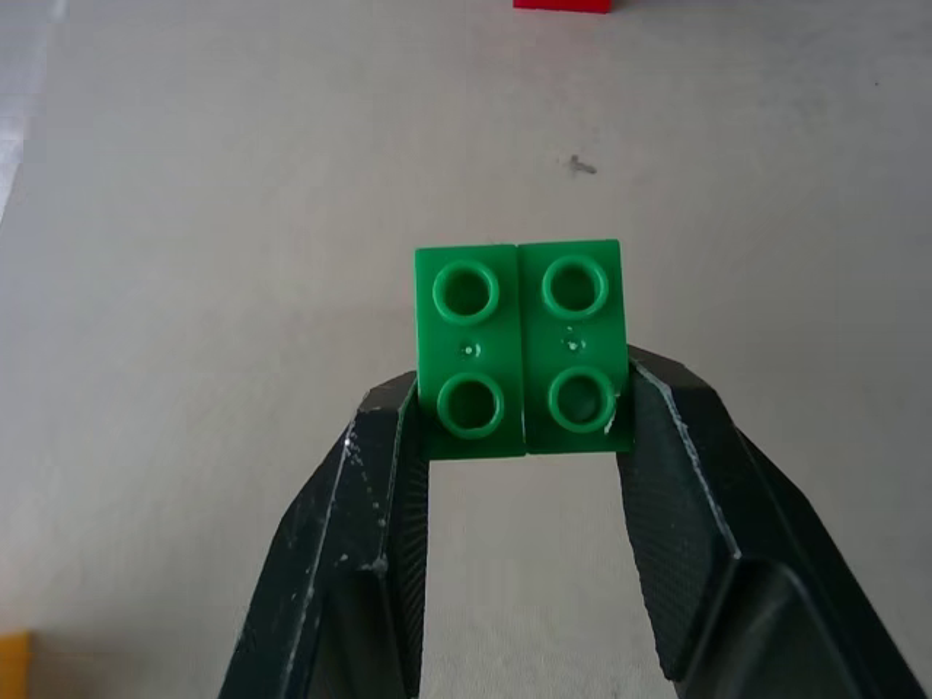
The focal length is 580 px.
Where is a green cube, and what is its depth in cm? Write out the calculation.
Pixel: (471, 377)
Edge pixels: (466, 247), (473, 457)
Apparent span = √((473 - 466)² + (457 - 247)²) = 210 px
True span ≈ 3.2 cm
Distance = focal length · true span / apparent span = 580 · 3.2 / 210 = 8.8 cm
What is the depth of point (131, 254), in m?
0.155
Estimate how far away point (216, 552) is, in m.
0.132
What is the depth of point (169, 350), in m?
0.147
